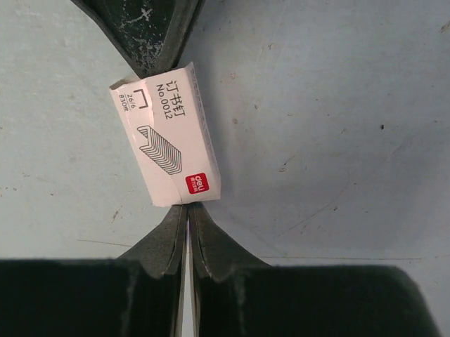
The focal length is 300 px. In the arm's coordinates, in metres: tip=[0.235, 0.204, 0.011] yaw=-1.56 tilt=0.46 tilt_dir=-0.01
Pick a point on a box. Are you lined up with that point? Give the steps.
Box: pixel (157, 101)
Where the gripper would land: (187, 200)
Offset right in the picture ≈ -0.010 m
Offset up in the picture ≈ 0.054 m
Picture right, in the arm's axes = (cos(yaw), sin(yaw)) = (cos(-1.56), sin(-1.56)) = (0.011, -1.000)
Picture up, in the arm's axes = (-sin(yaw), cos(yaw)) = (1.000, 0.011)
Move = offset right · picture right + offset up · picture up = -0.010 · (0.011, -1.000) + 0.054 · (1.000, 0.011) = (0.054, 0.011) m
Target = tip + move = (0.235, 0.204) + (0.054, 0.011) = (0.289, 0.215) m
Distance to move = √(0.054² + 0.011²) = 0.055 m
Lined up (within 0.02 m)? 0.055 ≥ 0.02, so no
